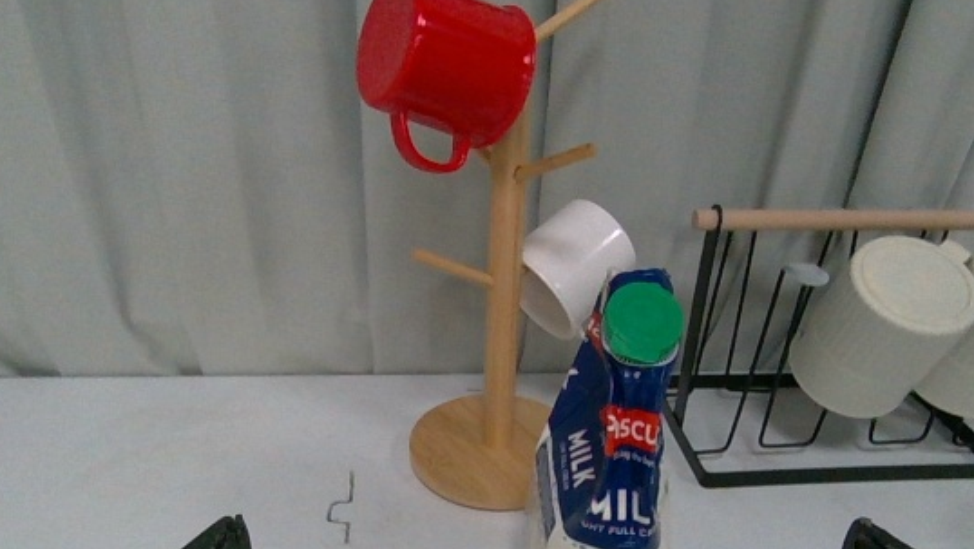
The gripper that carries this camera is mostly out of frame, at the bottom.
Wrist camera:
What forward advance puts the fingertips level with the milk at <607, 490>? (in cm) Approximately 14.9 centimeters
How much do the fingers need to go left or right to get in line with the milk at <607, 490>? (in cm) 4.7 centimeters right
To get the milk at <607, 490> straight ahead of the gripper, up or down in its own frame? Down
